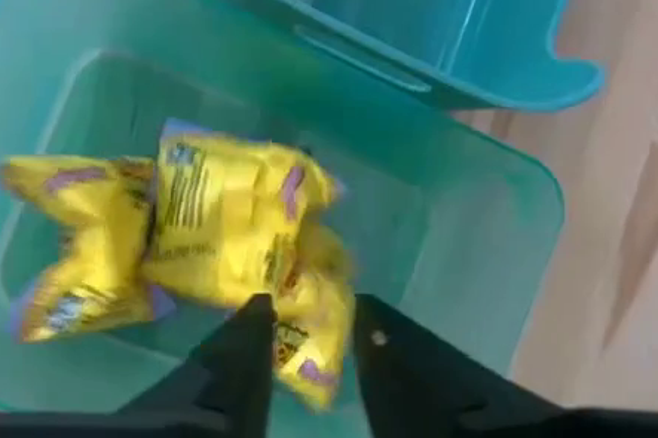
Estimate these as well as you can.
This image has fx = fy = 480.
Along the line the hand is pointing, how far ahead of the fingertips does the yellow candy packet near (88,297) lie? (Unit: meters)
0.029 m in the pointing direction.

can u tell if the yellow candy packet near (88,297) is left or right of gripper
Hmm, left.

